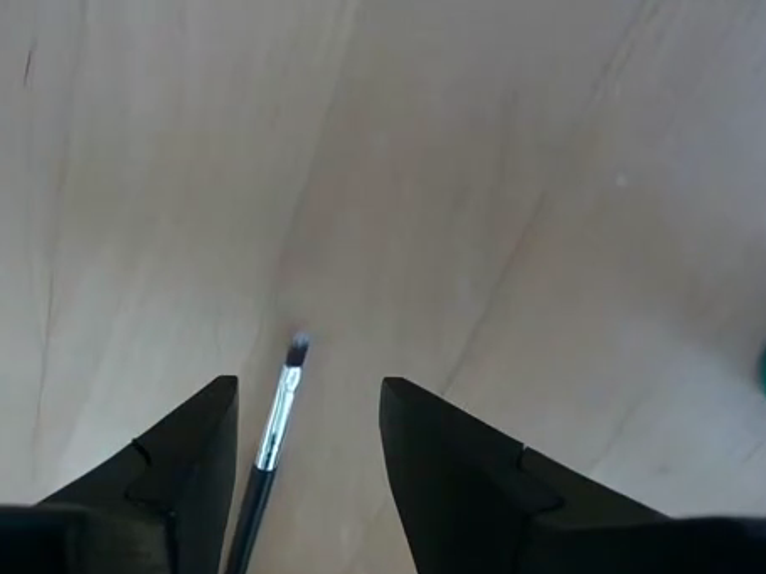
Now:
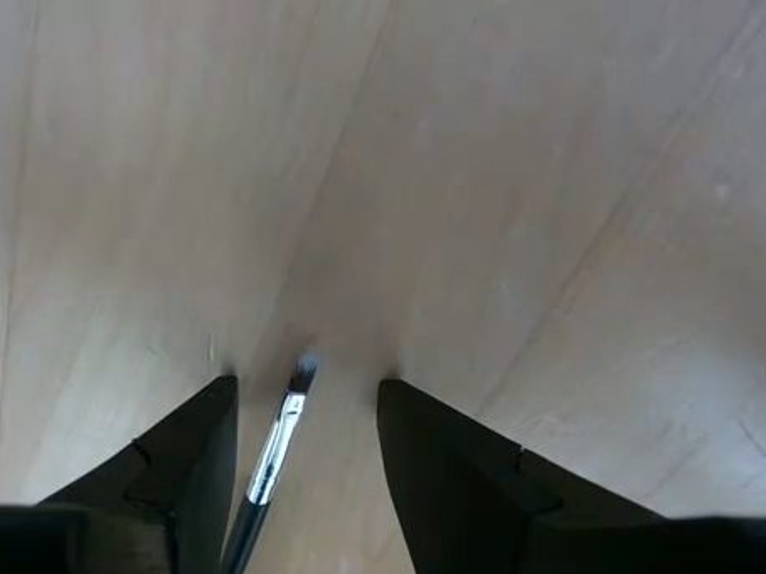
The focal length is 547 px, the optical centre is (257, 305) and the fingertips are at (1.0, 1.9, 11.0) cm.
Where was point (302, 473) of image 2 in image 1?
[302, 443]
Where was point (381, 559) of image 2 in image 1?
[376, 522]
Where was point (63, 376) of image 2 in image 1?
[92, 368]
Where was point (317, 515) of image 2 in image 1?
[317, 481]
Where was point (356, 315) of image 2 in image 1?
[336, 302]
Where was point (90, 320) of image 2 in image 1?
[114, 319]
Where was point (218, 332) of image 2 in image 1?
[223, 323]
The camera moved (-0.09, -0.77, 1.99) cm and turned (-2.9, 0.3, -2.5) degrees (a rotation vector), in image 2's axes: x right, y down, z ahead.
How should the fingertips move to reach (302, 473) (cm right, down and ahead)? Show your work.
In image 1: (302, 443)
Lens distortion: small
Without the rotation = (302, 443) rotated by (2.9, -0.3, 2.5) degrees = (293, 416)
Disparity in y = 416 - 473 = -57 px
Pixels from centre = 416 - 305 = 111 px
Depth = (focal length × move down - pixels from centre × move ahead) / disparity = (547 × (-0.77) - 111 × 1.99) / (-57) = (-421.19 - 220.89) / (-57) = -642.08 / (-57) = 11.3 cm
Right of the camera = (x - centre x) × depth / focal length = (302 - 257) × 11.3 / 547 = 0.9 cm
Down from the camera = (y - centre y) × depth / focal length = (473 - 305) × 11.3 / 547 = 3.5 cm
From the fingertips = (right, down, depth) - fingertips = (0.9, 3.5, 11.3) - (1.0, 1.9, 11.0) = (-0.1, 1.6, 0.3) cm
If I closed now, would that point be between the fingertips? maybe
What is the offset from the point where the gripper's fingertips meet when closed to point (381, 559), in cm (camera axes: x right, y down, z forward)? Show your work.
In image 1: (376, 522)
Lens distortion: small
Without the rotation = (376, 522) rotated by (2.9, -0.3, 2.5) degrees = (362, 495)
Disparity in y = 495 - 559 = -64 px
Pixels from centre = 495 - 305 = 190 px
Depth = (focal length × move down - pixels from centre × move ahead) / disparity = (547 × (-0.77) - 190 × 1.99) / (-64) = (-421.19 - 378.1) / (-64) = -799.29 / (-64) = 12.5 cm
Right of the camera = (x - centre x) × depth / focal length = (381 - 257) × 12.5 / 547 = 2.8 cm
Down from the camera = (y - centre y) × depth / focal length = (559 - 305) × 12.5 / 547 = 5.8 cm
From the fingertips = (right, down, depth) - fingertips = (2.8, 5.8, 12.5) - (1.0, 1.9, 11.0) = (1.8, 3.9, 1.5) cm
If I closed now, would that point be between the fingertips? no
